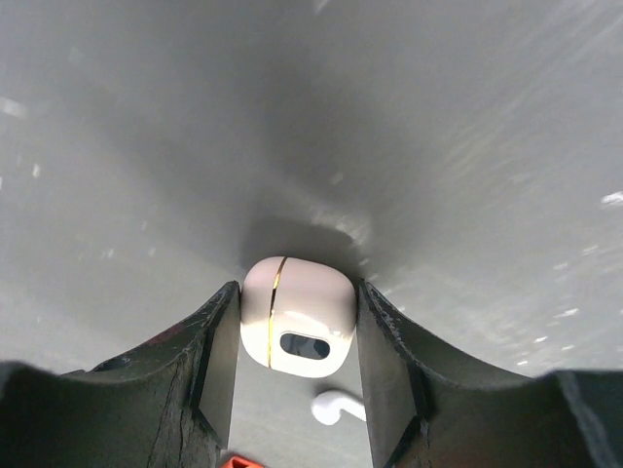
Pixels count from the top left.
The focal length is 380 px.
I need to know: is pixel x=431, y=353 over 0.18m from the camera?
No.
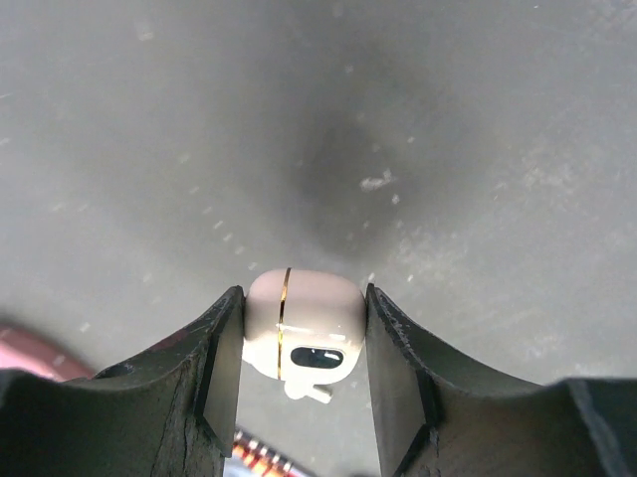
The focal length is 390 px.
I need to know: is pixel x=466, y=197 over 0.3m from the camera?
No.
